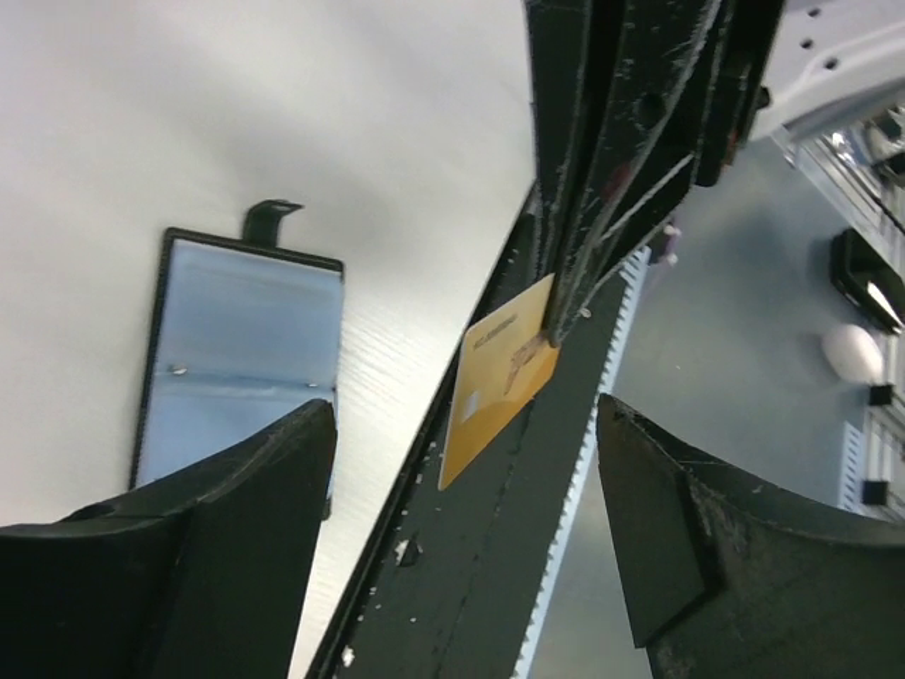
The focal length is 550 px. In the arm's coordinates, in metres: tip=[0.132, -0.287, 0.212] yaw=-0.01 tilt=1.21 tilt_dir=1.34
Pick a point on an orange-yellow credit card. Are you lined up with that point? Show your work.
Orange-yellow credit card: at (506, 361)
Spot straight below the gripper: (459, 412)
Offset right in the image ≈ 0.020 m
Offset up in the image ≈ 0.017 m
Image right, in the arm's axes = (cos(yaw), sin(yaw)) = (cos(-0.01), sin(-0.01)) = (1.000, -0.010)
Image up, in the arm's axes = (-sin(yaw), cos(yaw)) = (0.010, 1.000)
Move = offset right * image right + offset up * image up = 0.020 * (1.000, -0.010) + 0.017 * (0.010, 1.000) = (0.020, 0.017) m
New position = tip + move = (0.132, -0.287) + (0.020, 0.017) = (0.152, -0.270) m
Length of the move = sqrt(0.020^2 + 0.017^2) = 0.026 m
Lined up (within 0.02 m)? 0.026 >= 0.02, so no
